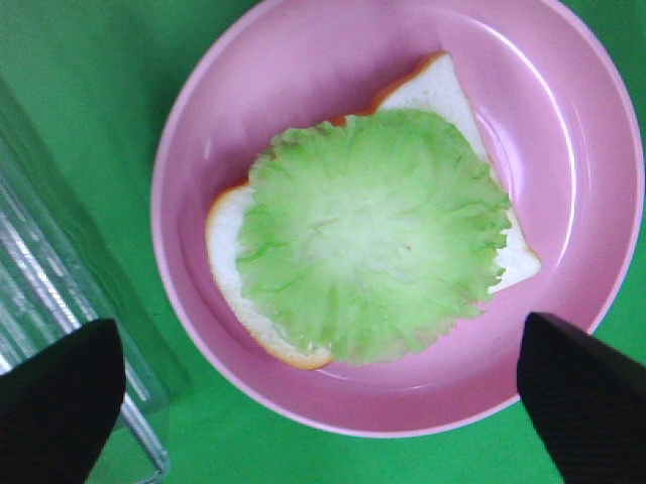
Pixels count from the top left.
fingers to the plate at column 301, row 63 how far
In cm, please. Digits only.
13.1

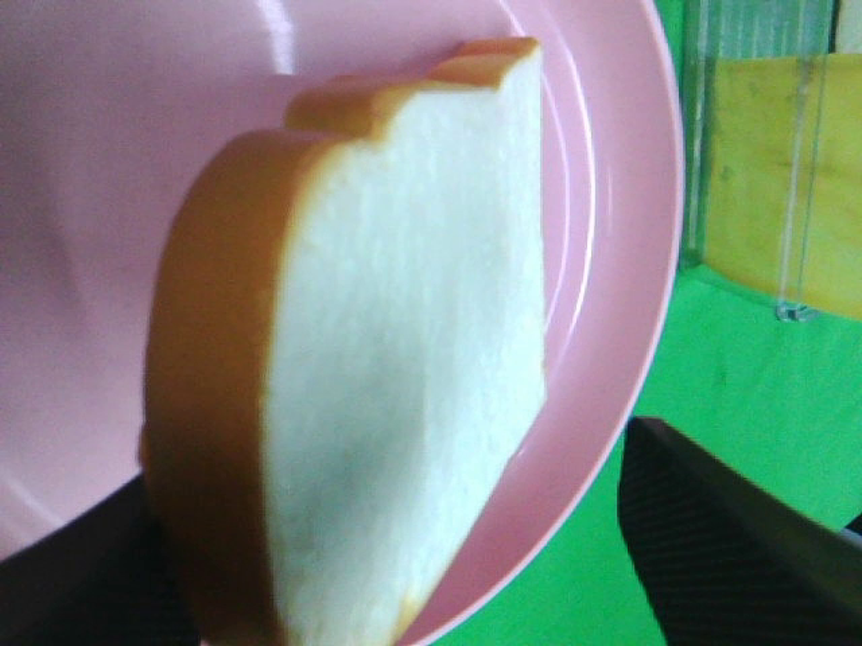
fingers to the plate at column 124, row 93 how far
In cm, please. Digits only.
9.1

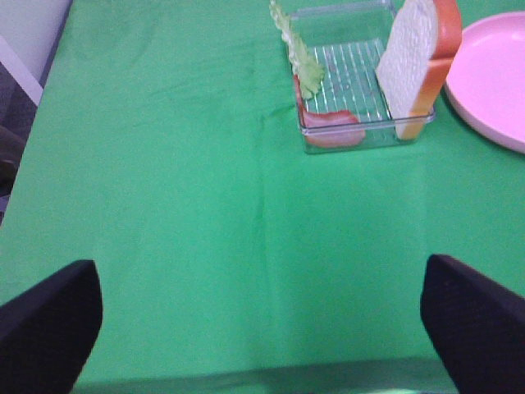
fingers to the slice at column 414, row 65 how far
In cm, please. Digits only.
33.0

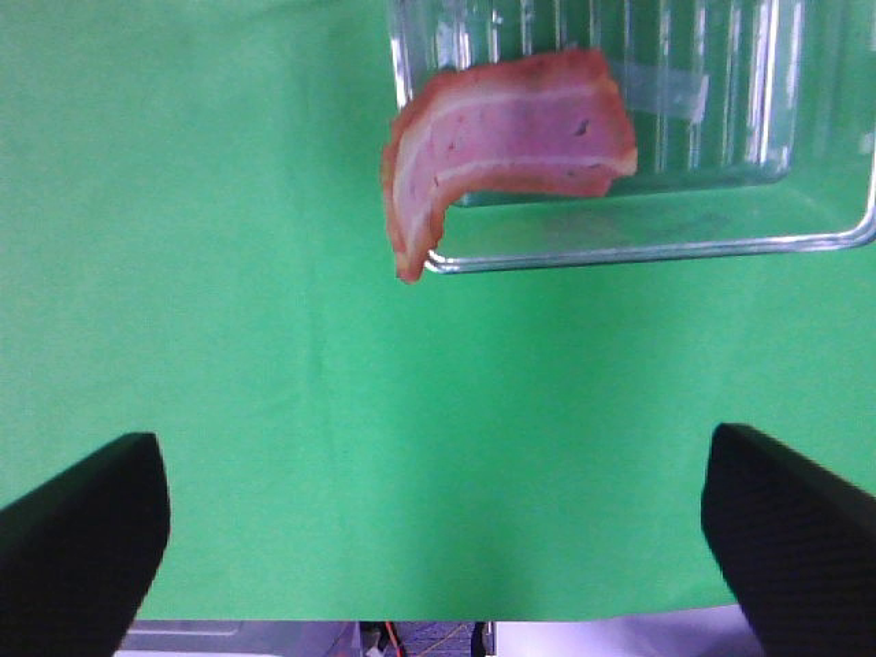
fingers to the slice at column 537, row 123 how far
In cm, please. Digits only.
14.2

